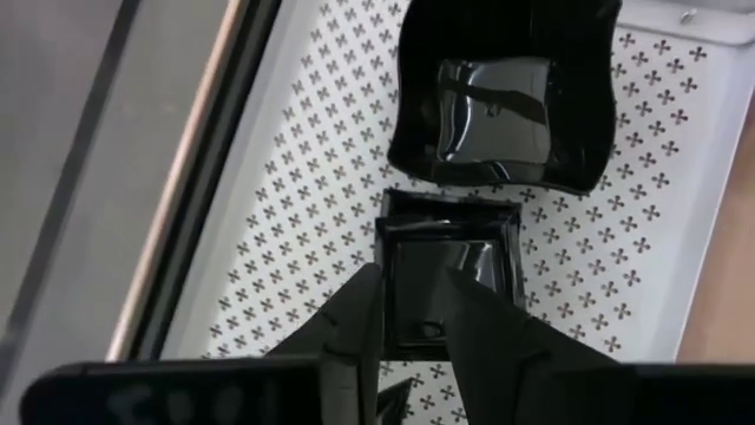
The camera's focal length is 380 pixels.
<question>What is the current distance between the fingertips and the tray at (295, 213), in cm?</question>
<answer>12 cm</answer>
